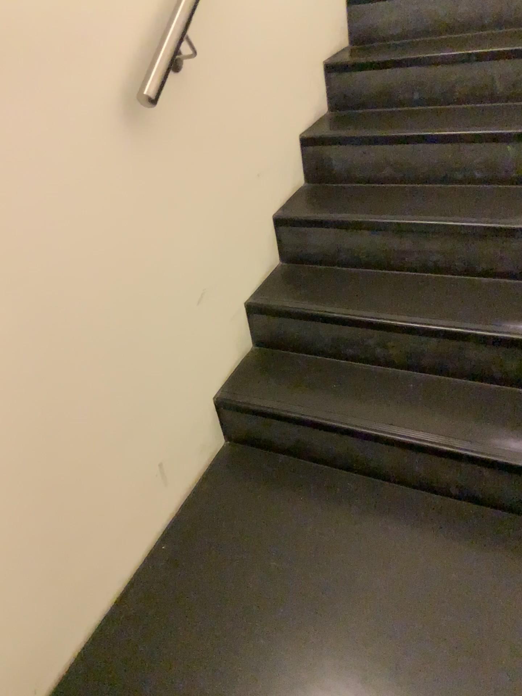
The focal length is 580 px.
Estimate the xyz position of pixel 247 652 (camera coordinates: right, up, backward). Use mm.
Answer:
(-27, -678, -1252)

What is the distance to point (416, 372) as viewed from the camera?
5.29 feet

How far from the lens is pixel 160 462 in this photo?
151 centimetres

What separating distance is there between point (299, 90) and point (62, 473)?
1.45 metres

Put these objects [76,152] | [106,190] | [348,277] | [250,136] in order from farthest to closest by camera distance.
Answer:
[348,277] → [250,136] → [106,190] → [76,152]

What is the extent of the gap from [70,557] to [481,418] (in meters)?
1.02

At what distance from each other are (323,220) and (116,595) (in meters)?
1.23

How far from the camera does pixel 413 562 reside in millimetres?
1354

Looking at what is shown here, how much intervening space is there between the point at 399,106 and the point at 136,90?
110 cm

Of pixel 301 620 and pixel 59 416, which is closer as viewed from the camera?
pixel 59 416

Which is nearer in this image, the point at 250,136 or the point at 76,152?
the point at 76,152

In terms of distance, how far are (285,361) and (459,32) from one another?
133 centimetres

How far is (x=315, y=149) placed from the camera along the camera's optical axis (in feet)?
6.42

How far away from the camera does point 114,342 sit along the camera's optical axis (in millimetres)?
1289

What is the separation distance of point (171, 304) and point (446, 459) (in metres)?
0.79

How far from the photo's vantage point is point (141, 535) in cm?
147

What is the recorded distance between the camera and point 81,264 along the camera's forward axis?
1.16m

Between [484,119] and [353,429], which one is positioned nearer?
[353,429]

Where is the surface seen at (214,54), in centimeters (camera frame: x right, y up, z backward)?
(-12, 73, -148)

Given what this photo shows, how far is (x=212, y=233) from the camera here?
1.58 m

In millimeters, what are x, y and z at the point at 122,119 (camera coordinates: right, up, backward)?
(-287, 462, -1205)

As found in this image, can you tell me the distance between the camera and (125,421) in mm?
1360

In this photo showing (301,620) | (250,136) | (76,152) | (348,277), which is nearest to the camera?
(76,152)
